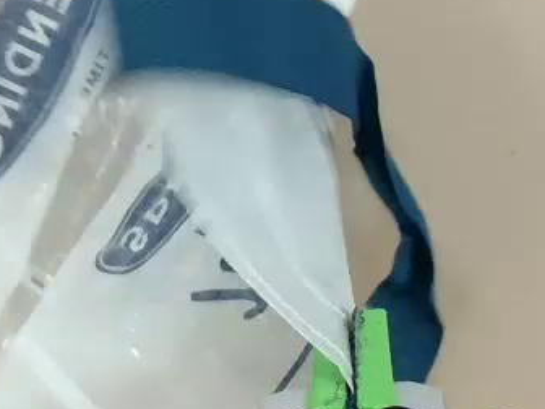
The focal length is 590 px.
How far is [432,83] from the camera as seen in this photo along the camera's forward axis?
357 mm

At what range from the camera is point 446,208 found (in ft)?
1.165

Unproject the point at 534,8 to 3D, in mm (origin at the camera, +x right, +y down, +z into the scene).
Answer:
(174, -130, 352)

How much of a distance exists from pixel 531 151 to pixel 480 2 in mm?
103

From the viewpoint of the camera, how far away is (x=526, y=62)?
0.352 metres

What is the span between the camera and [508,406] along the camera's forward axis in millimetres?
349

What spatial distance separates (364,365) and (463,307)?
0.257m

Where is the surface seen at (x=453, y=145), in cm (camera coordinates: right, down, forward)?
(11.3, -3.7, 35.5)

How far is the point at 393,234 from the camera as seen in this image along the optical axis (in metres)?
0.356

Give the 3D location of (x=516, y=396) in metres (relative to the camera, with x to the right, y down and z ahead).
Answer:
(0.158, 0.126, 0.349)

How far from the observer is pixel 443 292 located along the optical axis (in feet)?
1.163

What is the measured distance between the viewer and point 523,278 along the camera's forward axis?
350 millimetres

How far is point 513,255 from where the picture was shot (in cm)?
35.1

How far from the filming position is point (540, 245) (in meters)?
0.350
